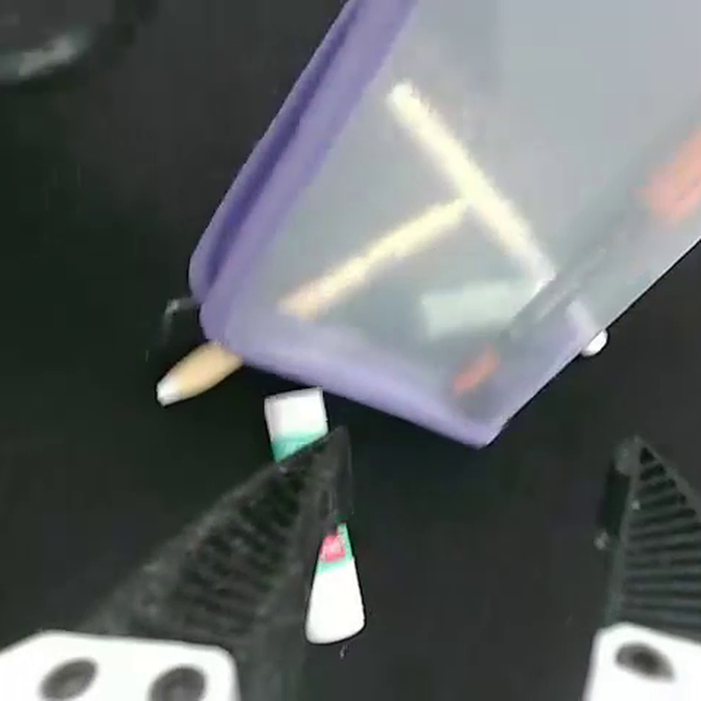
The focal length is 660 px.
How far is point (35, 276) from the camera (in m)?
0.211
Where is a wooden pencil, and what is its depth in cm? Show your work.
Pixel: (199, 373)
Opposite edges: (184, 358), (207, 390)
Span in the image = sqrt((207 - 184)^2 + (390 - 358)^2) = 39 px
Actual span: about 1.3 cm
Depth = focal length * actual span / span in the image = 660 * 1.3 / 39 = 22.0 cm
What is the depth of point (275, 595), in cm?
9.1
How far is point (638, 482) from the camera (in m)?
0.110
